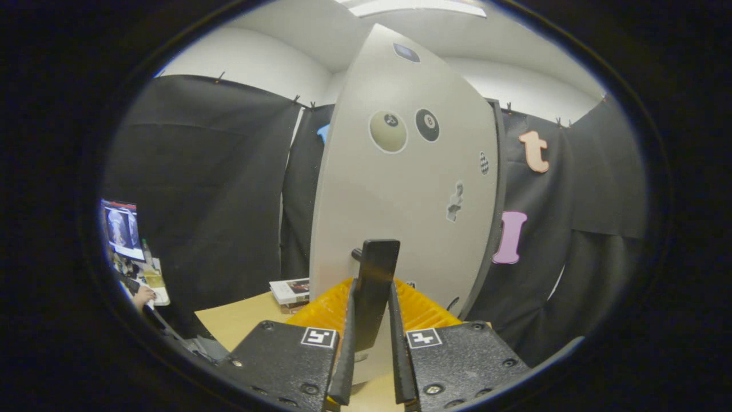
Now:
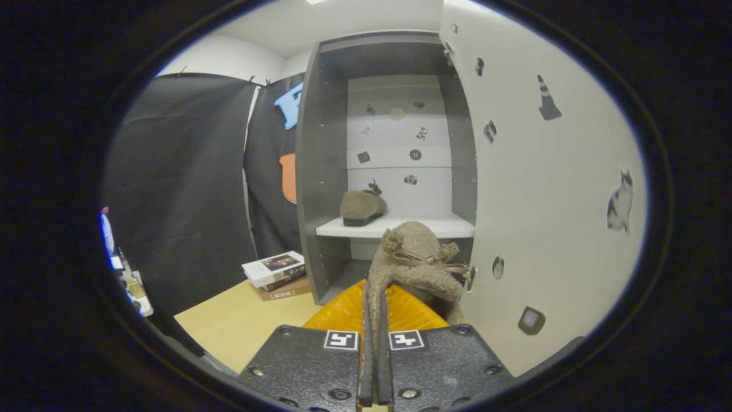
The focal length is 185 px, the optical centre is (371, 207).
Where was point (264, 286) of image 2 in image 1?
[286, 304]
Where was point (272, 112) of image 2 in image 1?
[314, 140]
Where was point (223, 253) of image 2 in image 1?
[250, 264]
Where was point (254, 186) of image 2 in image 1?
[289, 209]
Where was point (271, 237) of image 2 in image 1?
[297, 260]
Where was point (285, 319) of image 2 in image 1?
hidden
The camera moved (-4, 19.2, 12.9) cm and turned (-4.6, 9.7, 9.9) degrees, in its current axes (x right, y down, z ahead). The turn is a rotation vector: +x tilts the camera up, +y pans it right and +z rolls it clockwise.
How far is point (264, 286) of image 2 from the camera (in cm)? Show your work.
Same point in image 1: (286, 304)
Lens distortion: too large to triangulate
Estimated depth ≈ 51.4 cm
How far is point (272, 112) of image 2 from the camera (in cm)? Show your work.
Same point in image 1: (314, 140)
Lens distortion: too large to triangulate
Estimated depth ≈ 88.7 cm
